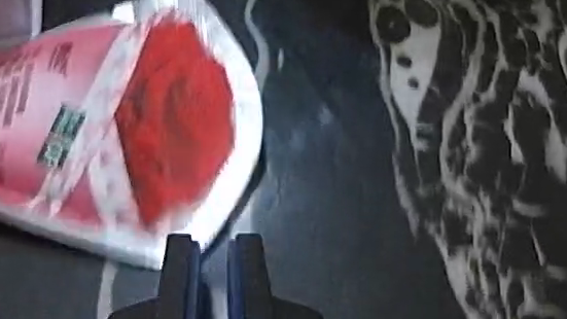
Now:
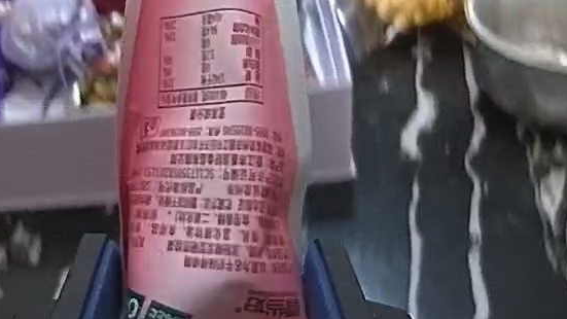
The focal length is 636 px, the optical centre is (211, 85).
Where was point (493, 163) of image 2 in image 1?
[305, 10]
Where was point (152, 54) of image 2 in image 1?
moved
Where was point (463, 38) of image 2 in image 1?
out of view
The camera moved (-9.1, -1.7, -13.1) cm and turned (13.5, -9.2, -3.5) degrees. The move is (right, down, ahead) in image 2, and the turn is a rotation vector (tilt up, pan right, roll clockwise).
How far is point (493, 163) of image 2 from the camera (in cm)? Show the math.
Same point in image 1: (305, 10)
Lens distortion: too large to triangulate
Depth by eye ≈ 29.7 cm
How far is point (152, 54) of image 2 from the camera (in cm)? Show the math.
Same point in image 1: it moved, so can't triangulate
Depth by eye ≈ 12.4 cm
